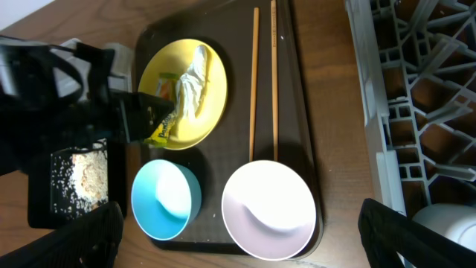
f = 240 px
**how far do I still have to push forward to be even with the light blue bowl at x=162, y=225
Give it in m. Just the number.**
0.219

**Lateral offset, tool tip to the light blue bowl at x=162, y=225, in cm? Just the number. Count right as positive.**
-12.0

